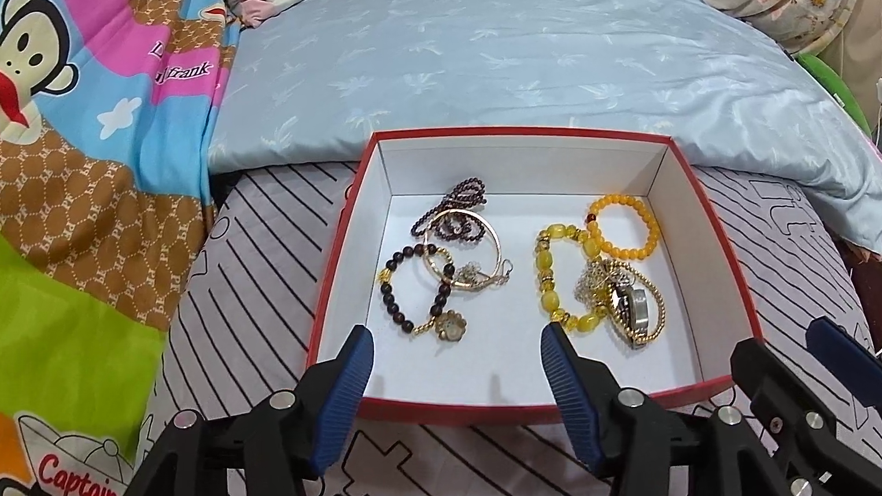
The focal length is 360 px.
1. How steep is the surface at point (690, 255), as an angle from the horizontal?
88°
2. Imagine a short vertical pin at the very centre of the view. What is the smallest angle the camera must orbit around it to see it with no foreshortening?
54°
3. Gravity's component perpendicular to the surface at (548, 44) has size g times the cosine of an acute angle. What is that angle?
0°
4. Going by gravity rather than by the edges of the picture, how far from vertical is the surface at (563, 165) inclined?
3°
